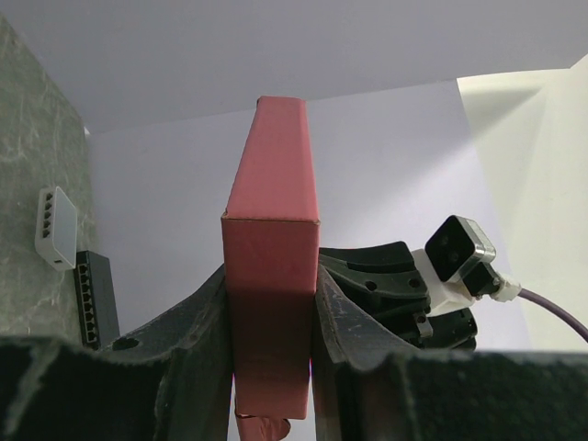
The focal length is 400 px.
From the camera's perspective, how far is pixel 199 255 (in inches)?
32.00

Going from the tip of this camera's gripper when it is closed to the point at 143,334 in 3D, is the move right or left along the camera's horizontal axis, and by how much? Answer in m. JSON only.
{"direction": "left", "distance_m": 0.024}

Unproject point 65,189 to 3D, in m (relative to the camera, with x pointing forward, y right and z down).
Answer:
(0.638, -0.370, -0.050)

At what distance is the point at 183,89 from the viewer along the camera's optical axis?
793 millimetres

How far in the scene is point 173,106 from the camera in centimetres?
83.3

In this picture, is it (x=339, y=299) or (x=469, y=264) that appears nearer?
(x=339, y=299)

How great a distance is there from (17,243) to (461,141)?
921mm

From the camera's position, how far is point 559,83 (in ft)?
3.651

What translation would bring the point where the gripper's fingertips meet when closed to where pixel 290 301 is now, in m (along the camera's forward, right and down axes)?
(-0.036, 0.006, 0.005)

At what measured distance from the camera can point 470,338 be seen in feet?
1.164

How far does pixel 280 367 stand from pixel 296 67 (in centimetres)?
77.2

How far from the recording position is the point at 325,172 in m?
0.901

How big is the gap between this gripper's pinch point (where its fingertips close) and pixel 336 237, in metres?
0.722

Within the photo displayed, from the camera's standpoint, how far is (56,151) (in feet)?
2.067

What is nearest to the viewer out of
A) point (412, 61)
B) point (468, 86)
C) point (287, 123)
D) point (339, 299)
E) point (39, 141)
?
point (339, 299)

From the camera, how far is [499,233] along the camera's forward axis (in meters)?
0.931

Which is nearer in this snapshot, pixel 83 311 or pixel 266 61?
pixel 83 311

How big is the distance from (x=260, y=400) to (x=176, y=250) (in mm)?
712

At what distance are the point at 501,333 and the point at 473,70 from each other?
632 mm

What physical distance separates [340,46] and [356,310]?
0.777 m

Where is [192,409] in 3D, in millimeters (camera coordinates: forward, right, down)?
(69, -18, 33)

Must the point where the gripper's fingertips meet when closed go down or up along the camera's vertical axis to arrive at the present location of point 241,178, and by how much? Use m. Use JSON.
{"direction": "up", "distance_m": 0.031}

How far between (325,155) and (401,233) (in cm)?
24.7

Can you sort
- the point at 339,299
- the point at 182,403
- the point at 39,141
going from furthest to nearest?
the point at 39,141, the point at 339,299, the point at 182,403

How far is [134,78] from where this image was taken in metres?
0.727

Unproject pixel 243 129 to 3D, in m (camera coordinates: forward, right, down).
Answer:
(0.902, -0.114, -0.207)
